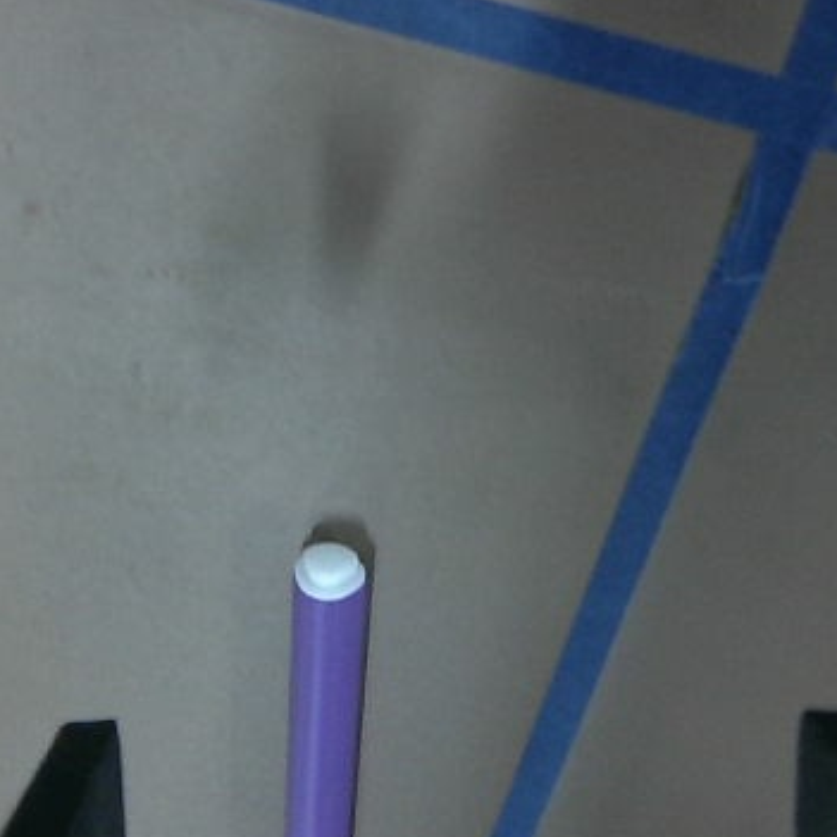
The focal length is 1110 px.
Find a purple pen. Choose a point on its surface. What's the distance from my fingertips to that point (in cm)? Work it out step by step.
Where the fingertips would meet: pixel (452, 739), depth ≈ 16.0 cm
Purple pen: pixel (330, 594), depth ≈ 22.6 cm
Forward = object depth - fingertip depth = 22.6 - 16.0 = 6.6 cm
Right of the fingertips ≈ -2.0 cm
Down from the fingertips ≈ -0.6 cm
Total distance = sqrt(forward^2 + right^2 + down^2) = sqrt(6.6^2 + (-2.0)^2 + (-0.6)^2) = 6.9 cm
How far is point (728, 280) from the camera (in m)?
0.208
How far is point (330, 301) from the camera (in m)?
0.215
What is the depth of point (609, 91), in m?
0.195
